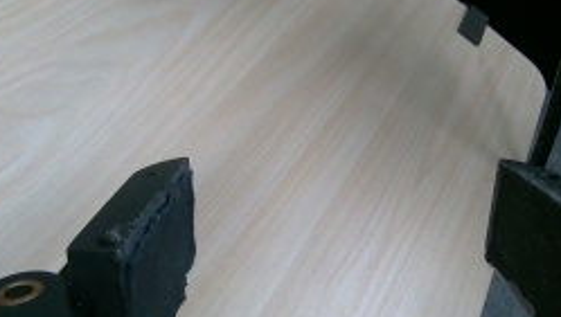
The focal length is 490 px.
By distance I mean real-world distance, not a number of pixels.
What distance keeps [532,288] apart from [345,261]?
0.541 ft

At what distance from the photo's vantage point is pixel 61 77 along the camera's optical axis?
23.7 cm

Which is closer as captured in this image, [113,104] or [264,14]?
[113,104]

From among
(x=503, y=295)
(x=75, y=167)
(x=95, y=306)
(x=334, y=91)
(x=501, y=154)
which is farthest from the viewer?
(x=503, y=295)

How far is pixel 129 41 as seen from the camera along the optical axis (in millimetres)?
262

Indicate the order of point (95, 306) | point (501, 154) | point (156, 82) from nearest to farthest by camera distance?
1. point (95, 306)
2. point (156, 82)
3. point (501, 154)

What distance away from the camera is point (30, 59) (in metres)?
0.23

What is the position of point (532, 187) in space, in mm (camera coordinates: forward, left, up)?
(85, -45, -5)

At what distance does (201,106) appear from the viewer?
26.0 centimetres

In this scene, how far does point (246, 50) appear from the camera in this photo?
0.953 ft

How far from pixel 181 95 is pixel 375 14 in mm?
171

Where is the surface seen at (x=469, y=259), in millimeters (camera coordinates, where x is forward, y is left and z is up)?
(278, -110, -59)

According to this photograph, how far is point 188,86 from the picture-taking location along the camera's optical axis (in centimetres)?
26.2

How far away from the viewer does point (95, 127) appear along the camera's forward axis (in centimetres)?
23.2

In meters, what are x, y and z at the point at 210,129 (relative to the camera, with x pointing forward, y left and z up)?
(0.255, 0.036, 0.015)

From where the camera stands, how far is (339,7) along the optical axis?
34.3 centimetres

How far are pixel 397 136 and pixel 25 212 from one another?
208mm

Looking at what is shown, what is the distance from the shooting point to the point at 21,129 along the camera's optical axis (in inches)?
8.58

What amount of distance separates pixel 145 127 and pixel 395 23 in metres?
0.21

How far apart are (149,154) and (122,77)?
45 millimetres

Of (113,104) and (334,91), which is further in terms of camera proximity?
(334,91)

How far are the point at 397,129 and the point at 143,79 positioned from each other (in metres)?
0.16

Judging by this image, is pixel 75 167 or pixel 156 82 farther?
pixel 156 82
